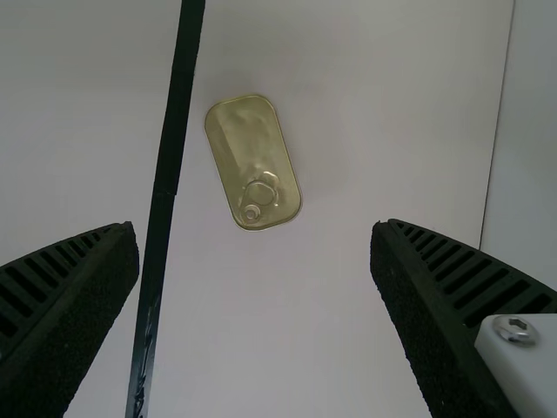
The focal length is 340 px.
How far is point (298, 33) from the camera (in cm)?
30.8
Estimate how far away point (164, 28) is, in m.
0.287
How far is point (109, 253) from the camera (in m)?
0.095
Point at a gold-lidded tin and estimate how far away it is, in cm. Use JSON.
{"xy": [242, 128], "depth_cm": 25.3}
